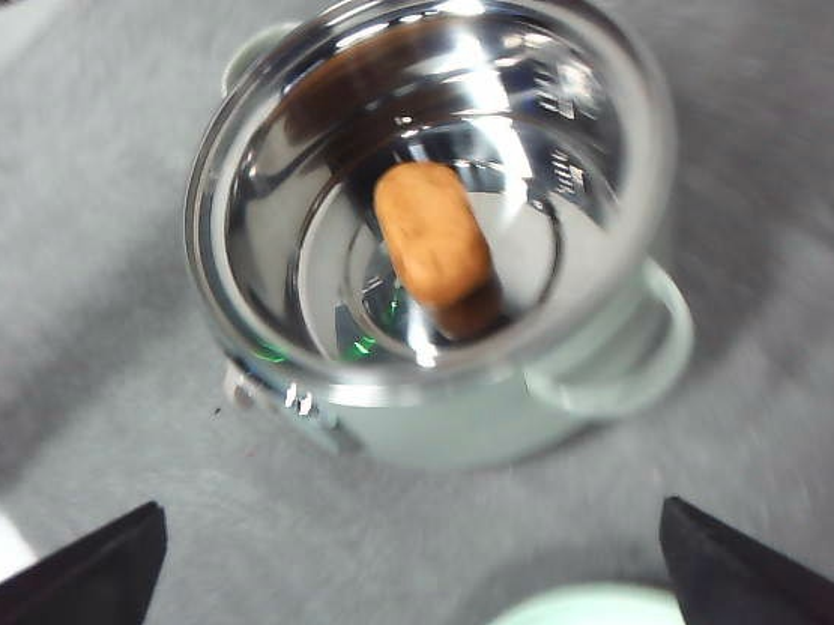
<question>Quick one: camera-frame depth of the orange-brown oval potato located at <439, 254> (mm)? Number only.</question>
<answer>344</answer>
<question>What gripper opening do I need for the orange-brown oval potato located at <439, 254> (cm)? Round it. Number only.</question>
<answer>5</answer>
